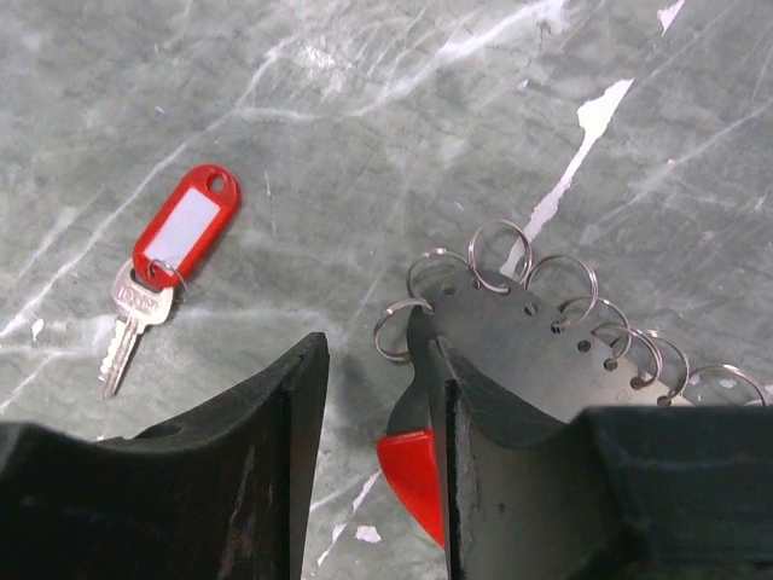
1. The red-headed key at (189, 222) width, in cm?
2.3cm
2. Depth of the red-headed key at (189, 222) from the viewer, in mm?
165mm
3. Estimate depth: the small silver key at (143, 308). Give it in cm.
17.1cm
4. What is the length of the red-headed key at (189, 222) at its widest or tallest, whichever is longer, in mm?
48mm
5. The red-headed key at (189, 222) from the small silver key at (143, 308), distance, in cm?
3.6cm
